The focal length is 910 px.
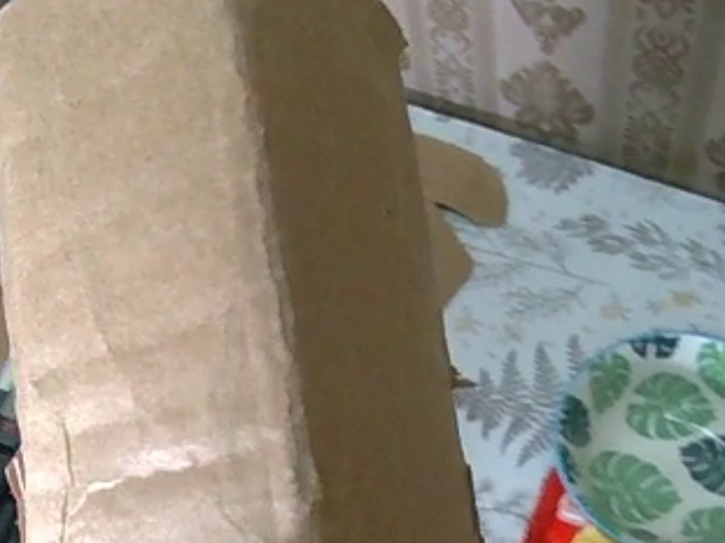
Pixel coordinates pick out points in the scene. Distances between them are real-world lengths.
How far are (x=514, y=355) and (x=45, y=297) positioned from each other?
48.2 centimetres

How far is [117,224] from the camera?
92 mm

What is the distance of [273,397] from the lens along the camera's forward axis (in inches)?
3.15

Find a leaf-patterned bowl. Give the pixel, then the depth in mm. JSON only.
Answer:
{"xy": [688, 448], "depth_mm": 500}

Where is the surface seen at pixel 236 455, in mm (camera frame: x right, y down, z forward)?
(-12, 17, 82)

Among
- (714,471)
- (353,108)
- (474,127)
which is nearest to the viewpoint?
(353,108)

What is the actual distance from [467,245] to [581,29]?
0.484 ft

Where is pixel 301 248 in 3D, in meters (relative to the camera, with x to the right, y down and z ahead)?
(-0.006, -0.002, 0.086)

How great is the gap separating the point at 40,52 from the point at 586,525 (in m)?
0.429

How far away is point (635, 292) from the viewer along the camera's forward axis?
0.572 m

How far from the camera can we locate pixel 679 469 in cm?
49.5

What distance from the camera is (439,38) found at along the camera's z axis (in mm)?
651

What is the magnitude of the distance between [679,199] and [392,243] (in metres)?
0.539

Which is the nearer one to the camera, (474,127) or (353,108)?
(353,108)

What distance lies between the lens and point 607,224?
604 millimetres

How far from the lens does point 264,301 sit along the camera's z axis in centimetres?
8.1

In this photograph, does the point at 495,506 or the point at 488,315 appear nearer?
the point at 495,506

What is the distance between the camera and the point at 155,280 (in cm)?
8.9
